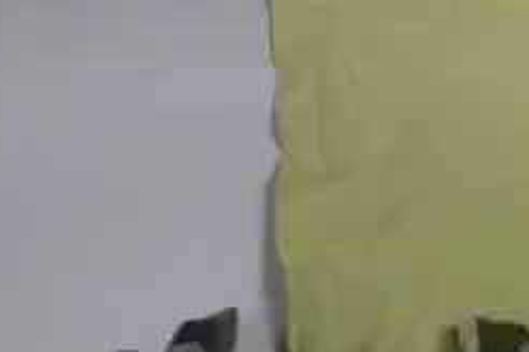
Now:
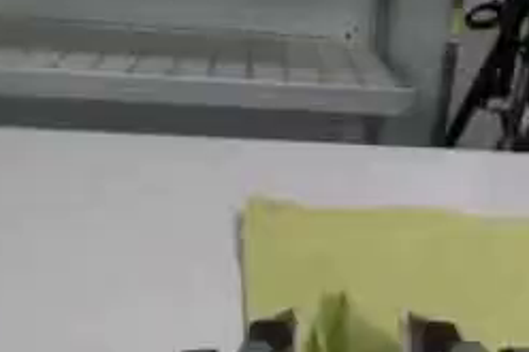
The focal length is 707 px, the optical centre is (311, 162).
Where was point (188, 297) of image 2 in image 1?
[203, 61]
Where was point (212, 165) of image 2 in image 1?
out of view
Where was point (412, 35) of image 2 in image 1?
out of view
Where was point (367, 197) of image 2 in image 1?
out of view
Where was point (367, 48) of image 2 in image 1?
out of view
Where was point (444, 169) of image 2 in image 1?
out of view
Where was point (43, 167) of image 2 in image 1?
out of view
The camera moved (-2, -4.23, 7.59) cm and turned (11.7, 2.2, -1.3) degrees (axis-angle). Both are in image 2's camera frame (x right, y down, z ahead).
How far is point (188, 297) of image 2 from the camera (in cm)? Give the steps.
Same point in image 1: (203, 61)
Lens distortion: small
With the camera's turn undone = (203, 61) rotated by (-11.7, -2.2, 1.3) degrees = (177, 203)
Shift in y = 203 − 297 = -94 px
Pixels from centre = 203 − 162 = 41 px
Depth = (focal length × move down − pixels from centre × move ahead) ÷ shift = (707 × (-4.23) − 41 × 7.59) ÷ (-94) = (-2990.61 − 311.19) ÷ (-94) = -3301.8 ÷ (-94) = 35.1 cm
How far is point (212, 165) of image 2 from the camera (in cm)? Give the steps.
Same point in image 1: out of view, so can't triangulate
Estimated depth ≈ 51.7 cm
